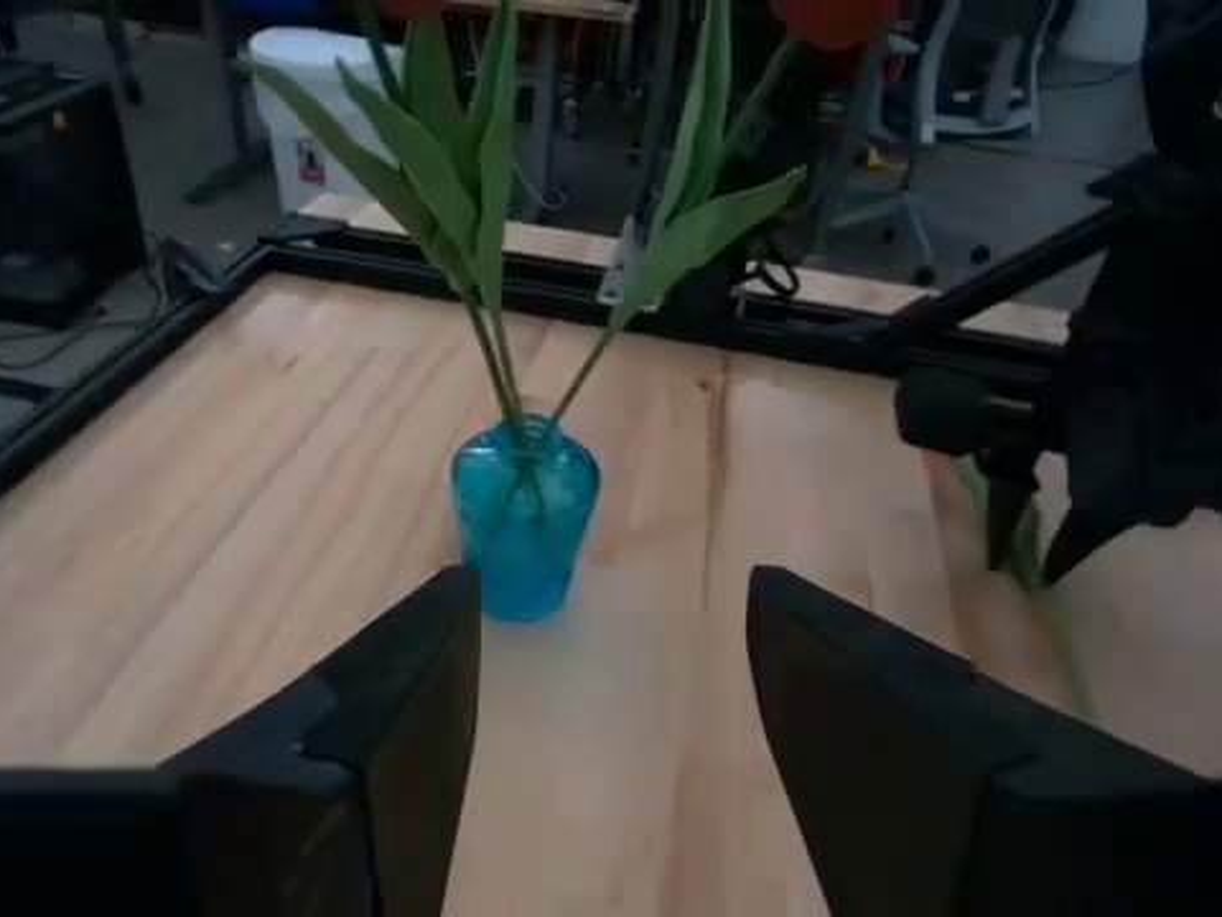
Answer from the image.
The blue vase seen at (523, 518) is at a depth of 374 millimeters.
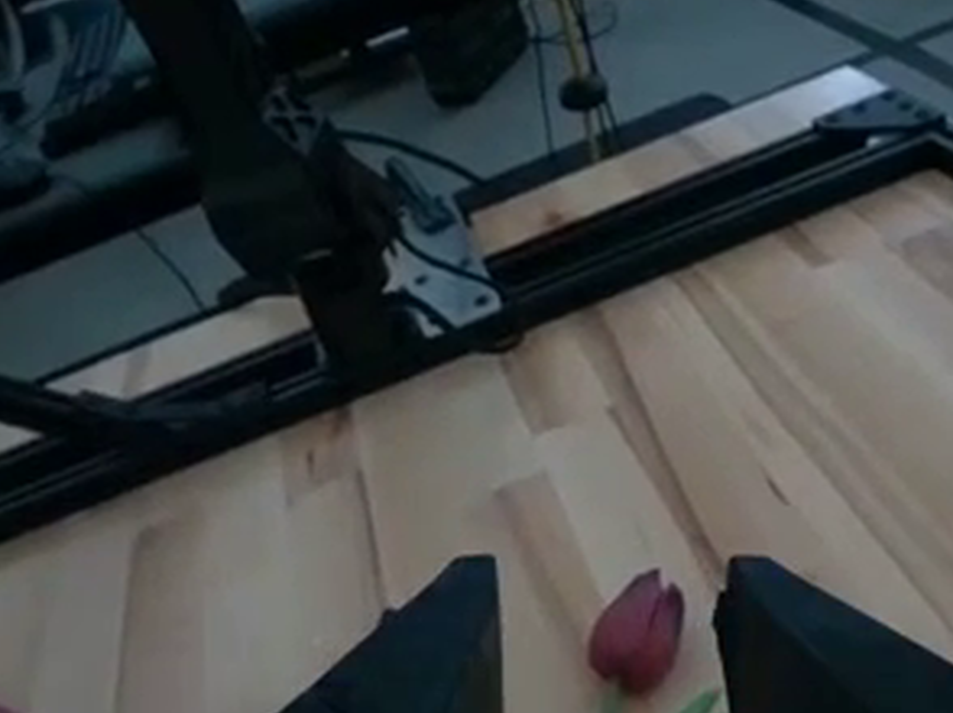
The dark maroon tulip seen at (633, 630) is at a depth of 396 millimeters.
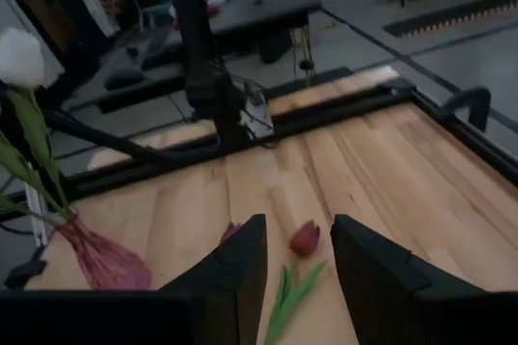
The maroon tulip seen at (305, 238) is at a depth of 387 millimeters.
